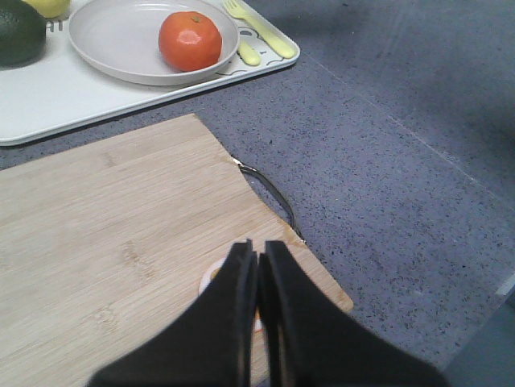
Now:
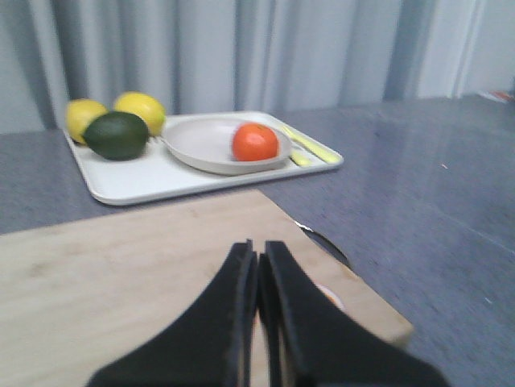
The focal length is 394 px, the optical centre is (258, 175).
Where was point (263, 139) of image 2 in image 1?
[200, 38]
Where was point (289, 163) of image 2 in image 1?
[235, 60]
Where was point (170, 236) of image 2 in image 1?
[79, 199]
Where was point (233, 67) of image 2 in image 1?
out of view
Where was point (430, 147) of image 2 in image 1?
[401, 23]
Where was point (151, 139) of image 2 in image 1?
[53, 23]
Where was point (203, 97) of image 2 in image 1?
out of view
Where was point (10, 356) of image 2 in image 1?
out of view
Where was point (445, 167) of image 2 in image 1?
[414, 53]
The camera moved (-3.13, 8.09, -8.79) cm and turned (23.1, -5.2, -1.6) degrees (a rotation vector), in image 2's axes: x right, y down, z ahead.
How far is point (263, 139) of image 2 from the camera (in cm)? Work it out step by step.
Same point in image 1: (200, 38)
Lens distortion: small
With the camera's turn undone = (200, 38) rotated by (-23.1, 5.2, 1.6) degrees = (240, 202)
Shift in y = 202 - 139 = 63 px
Pixels from centre = 202 - 175 = 27 px
Depth = (focal length × move down - pixels from centre × move ahead) / shift = (394 × 8.09 - 27 × (-8.79)) / 63 = (3187.46 - (-237.33)) / 63 = 3424.79 / 63 = 54.4 cm
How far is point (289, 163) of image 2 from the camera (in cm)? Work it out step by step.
Same point in image 1: (235, 60)
Lens distortion: small
With the camera's turn undone = (235, 60) rotated by (-23.1, 5.2, 1.6) degrees = (272, 222)
Shift in y = 222 - 163 = 59 px
Pixels from centre = 222 - 175 = 47 px
Depth = (focal length × move down - pixels from centre × move ahead) / shift = (394 × 8.09 - 47 × (-8.79)) / 59 = (3187.46 - (-413.13)) / 59 = 3600.59 / 59 = 61.0 cm
